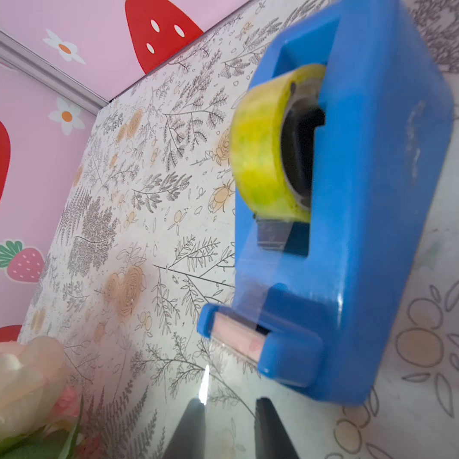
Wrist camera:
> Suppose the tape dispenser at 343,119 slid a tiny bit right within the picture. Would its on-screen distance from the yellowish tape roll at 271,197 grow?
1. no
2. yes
2. yes
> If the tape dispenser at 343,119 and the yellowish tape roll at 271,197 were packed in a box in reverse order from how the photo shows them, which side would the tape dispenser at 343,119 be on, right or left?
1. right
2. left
2. left
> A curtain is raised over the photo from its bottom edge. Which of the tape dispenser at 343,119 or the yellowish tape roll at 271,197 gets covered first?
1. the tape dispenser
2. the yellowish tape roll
2. the yellowish tape roll
